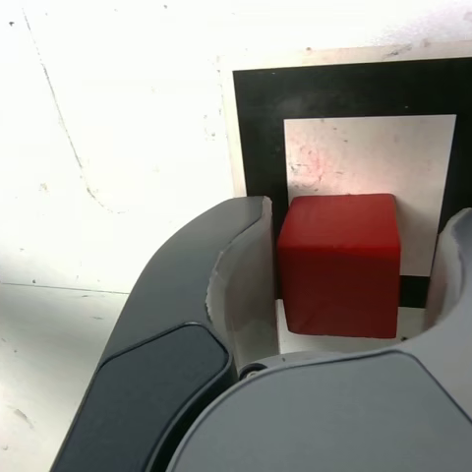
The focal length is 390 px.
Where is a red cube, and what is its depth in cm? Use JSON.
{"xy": [339, 250], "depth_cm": 12.3}
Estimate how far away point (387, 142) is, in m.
0.14
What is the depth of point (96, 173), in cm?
17.5
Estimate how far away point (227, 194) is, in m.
0.17
